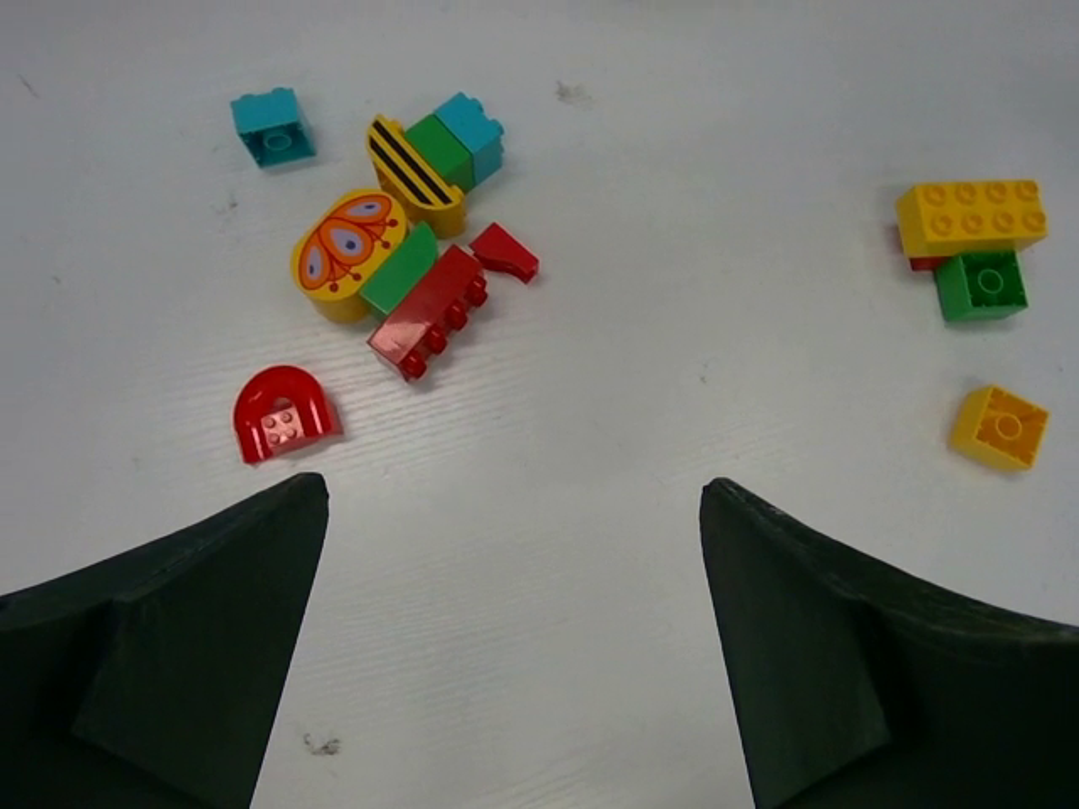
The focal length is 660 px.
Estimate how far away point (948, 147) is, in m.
0.371
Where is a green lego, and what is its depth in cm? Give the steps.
Position in the image: (410, 262)
Opposite edges: (370, 306), (434, 234)
Size in pixels = √((434 − 370)² + (306 − 234)²) = 96 px
True size ≈ 4.6 cm
Depth = focal length × true size / size in pixels = 660 × 4.6 / 96 = 31.6 cm
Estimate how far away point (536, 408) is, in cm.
33.0
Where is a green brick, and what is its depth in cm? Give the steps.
Position in the image: (980, 285)
Opposite edges: (978, 253), (984, 319)
Size in pixels = √((984 − 978)² + (319 − 253)²) = 66 px
True size ≈ 3.4 cm
Depth = focal length × true size / size in pixels = 660 × 3.4 / 66 = 34.0 cm
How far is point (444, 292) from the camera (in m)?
0.307
